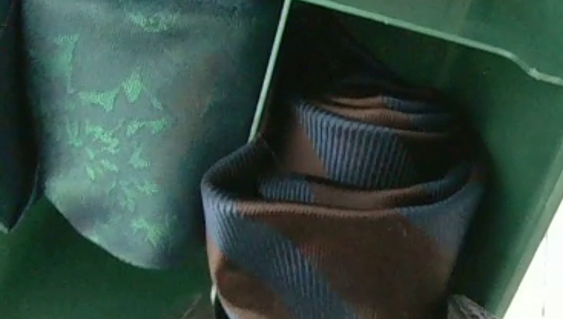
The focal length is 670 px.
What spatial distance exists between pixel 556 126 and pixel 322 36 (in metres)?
0.079

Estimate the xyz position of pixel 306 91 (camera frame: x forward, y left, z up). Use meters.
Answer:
(0.161, -0.006, 0.017)

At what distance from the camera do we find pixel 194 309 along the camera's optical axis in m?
0.132

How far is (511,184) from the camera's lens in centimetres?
14.9

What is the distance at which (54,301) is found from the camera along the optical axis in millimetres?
204

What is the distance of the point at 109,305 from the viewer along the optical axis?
0.206m

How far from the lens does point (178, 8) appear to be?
0.143 meters

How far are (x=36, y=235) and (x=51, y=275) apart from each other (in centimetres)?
1.4

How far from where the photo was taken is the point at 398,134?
0.488 feet

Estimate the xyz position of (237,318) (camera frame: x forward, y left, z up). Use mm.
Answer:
(143, 9, -34)

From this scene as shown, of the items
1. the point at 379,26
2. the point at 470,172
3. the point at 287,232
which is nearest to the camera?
the point at 287,232

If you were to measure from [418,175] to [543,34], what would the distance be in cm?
4.4

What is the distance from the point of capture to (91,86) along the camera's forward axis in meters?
0.146

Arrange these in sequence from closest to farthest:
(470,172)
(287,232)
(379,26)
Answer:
(287,232)
(470,172)
(379,26)

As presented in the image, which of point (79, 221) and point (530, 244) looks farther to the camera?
point (79, 221)

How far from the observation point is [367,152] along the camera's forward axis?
0.484 feet

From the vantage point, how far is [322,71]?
0.174 meters

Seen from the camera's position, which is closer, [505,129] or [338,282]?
[338,282]

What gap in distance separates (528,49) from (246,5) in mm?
63

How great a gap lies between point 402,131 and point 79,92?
72 millimetres

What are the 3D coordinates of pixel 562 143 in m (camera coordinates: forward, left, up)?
(0.130, -0.057, 0.003)

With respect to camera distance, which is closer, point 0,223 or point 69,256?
point 0,223

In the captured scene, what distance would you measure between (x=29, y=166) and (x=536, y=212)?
4.69 inches
